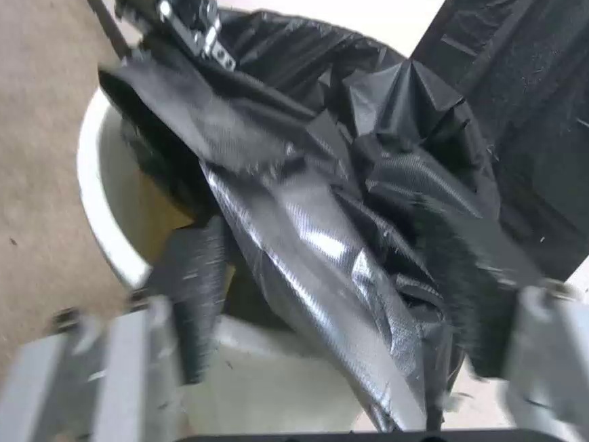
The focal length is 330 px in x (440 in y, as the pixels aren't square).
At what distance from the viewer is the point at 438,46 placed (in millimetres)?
438

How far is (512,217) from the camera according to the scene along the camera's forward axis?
0.416 meters

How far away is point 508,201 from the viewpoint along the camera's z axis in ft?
1.352

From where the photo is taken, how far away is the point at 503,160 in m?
0.406

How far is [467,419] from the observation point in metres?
0.490
